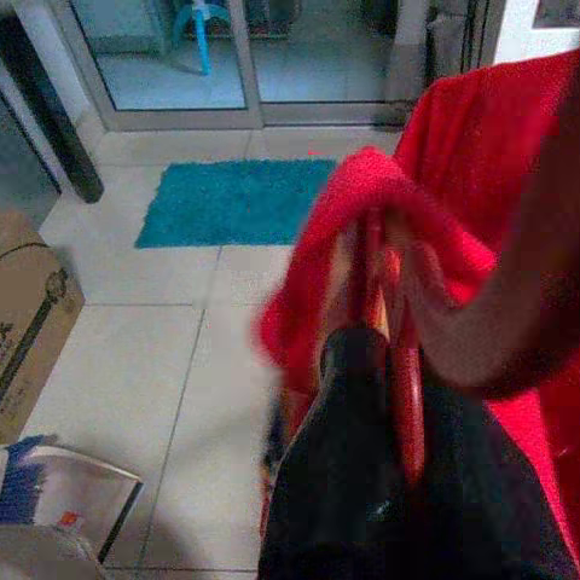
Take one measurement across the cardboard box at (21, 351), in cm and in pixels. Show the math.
Actual span ≈ 38.8 cm
Opposite edges: (21, 213), (21, 431)
Span in pixels = 431 - 213 = 218 px
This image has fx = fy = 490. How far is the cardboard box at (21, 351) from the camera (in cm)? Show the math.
Depth = focal length × actual span / span in pixels = 490 × 38.8 / 218 = 87.2 cm
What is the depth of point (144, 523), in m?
0.79
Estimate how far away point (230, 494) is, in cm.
81.6
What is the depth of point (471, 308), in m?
0.07
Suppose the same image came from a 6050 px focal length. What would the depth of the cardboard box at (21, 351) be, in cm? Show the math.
Depth = focal length × actual span / span in pixels = 6050 × 38.8 / 218 = 1076.8 cm
